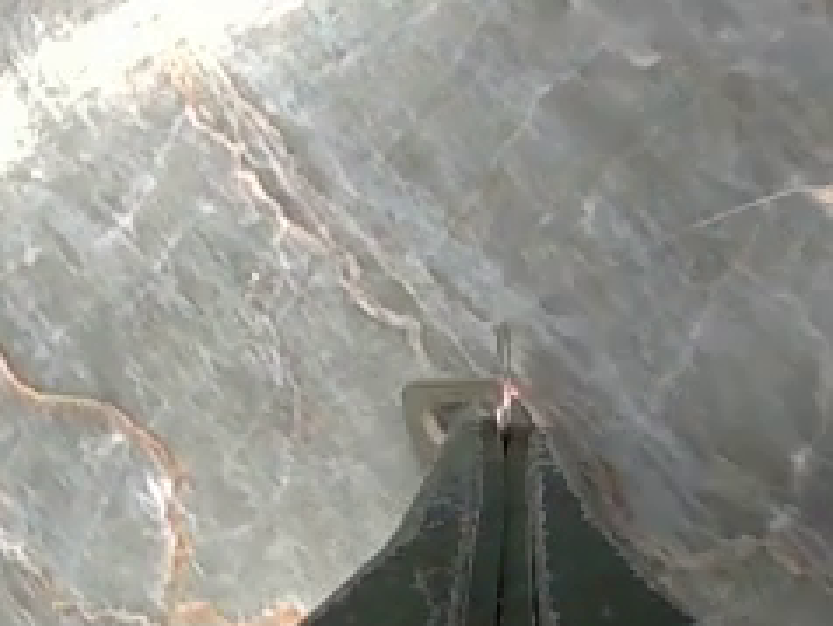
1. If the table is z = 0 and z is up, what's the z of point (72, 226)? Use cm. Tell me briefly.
Its height is 0.0 cm.
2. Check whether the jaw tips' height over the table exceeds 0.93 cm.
Yes.
